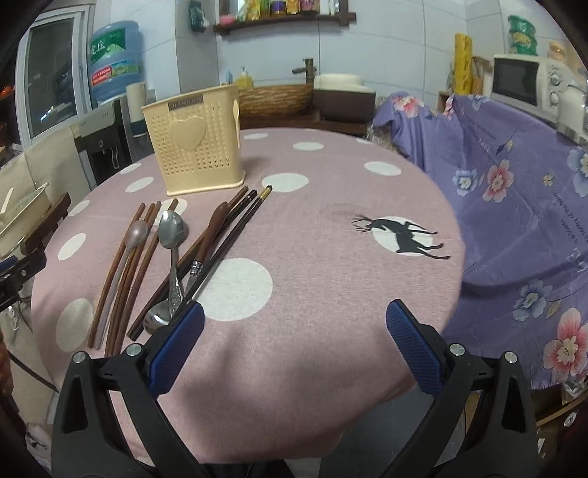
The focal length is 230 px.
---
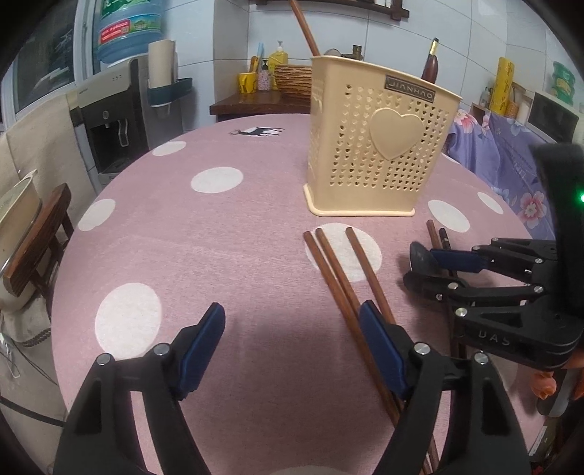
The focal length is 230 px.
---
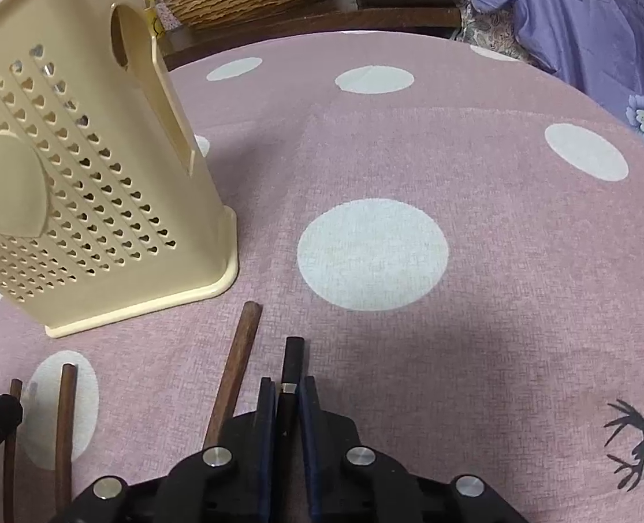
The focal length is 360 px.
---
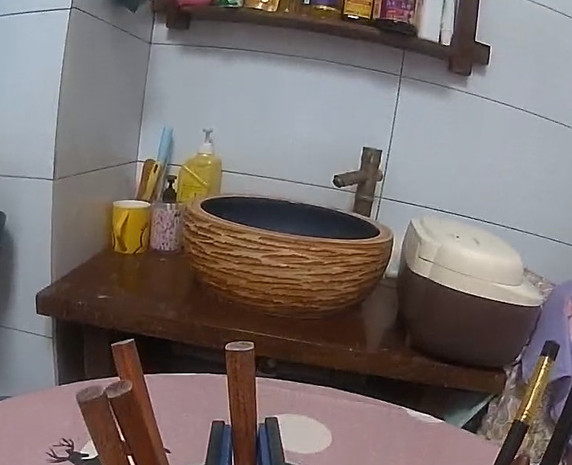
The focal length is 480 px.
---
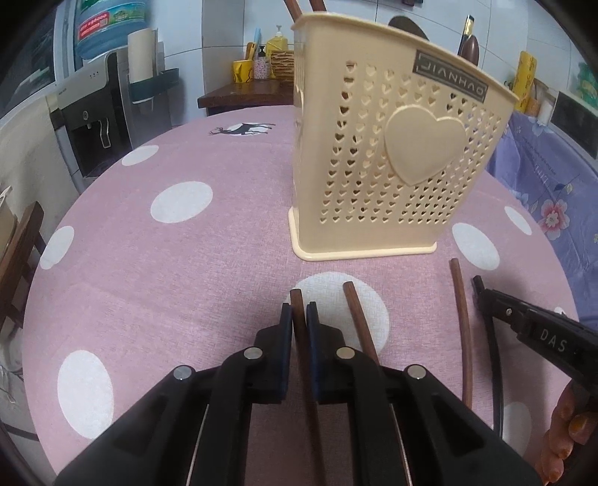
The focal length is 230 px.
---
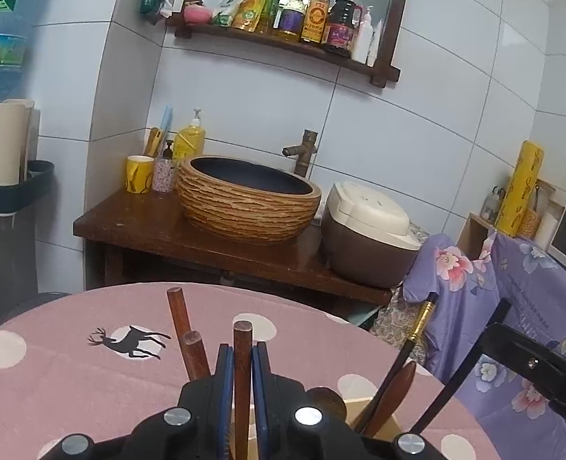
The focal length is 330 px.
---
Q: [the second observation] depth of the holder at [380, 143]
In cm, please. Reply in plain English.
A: Maybe 17.2 centimeters.
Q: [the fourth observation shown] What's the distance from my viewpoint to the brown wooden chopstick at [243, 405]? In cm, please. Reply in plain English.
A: Roughly 11.4 centimeters.
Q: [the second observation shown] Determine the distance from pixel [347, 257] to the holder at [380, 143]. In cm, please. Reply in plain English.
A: That's roughly 10.7 centimeters.
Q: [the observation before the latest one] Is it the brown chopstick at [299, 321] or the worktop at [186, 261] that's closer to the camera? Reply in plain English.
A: It's the brown chopstick.
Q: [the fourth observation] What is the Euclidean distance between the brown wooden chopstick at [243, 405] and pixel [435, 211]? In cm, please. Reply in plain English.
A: About 108.5 centimeters, straight-line.
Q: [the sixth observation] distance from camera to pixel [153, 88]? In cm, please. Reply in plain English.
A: 100.0 centimeters, roughly.
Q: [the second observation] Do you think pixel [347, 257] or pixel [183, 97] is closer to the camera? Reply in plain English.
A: Looks like pixel [347, 257].
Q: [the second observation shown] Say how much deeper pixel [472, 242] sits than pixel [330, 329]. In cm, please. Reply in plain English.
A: It's 7.3 centimeters deeper.
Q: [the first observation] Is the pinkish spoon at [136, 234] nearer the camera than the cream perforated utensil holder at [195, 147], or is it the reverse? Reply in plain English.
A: The pinkish spoon, I think.
